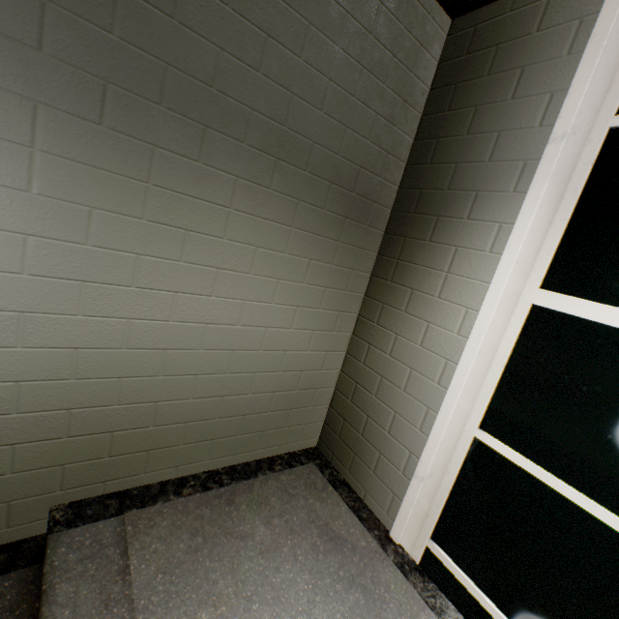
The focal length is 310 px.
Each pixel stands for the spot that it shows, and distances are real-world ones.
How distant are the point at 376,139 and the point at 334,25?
64 centimetres

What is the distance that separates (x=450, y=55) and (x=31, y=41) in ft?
7.45

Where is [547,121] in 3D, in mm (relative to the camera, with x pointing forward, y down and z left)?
(1583, -962, -1219)

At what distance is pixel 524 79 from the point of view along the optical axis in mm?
1687

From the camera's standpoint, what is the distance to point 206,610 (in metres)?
1.41

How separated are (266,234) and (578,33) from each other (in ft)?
6.05

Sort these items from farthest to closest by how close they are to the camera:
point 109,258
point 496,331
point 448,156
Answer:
point 448,156 → point 496,331 → point 109,258

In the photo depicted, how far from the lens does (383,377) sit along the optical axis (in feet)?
7.39

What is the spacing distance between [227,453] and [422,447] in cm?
134

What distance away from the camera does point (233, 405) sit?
211 centimetres

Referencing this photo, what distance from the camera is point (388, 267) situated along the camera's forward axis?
231cm

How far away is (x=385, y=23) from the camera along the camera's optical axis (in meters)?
1.82

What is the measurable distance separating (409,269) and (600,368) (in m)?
1.12

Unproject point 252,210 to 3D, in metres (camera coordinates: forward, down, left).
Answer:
(1.74, -0.56, 0.32)

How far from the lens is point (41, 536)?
1.67 metres

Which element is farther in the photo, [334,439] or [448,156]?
[334,439]

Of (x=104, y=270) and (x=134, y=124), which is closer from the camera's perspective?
(x=134, y=124)

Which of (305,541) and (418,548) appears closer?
(305,541)

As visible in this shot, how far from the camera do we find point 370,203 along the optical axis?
7.23 feet

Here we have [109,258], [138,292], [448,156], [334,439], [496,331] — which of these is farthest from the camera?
[334,439]

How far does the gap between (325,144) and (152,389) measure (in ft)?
5.75

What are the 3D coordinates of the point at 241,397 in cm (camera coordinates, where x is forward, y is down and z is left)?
(213, 61, 47)

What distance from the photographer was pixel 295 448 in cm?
262
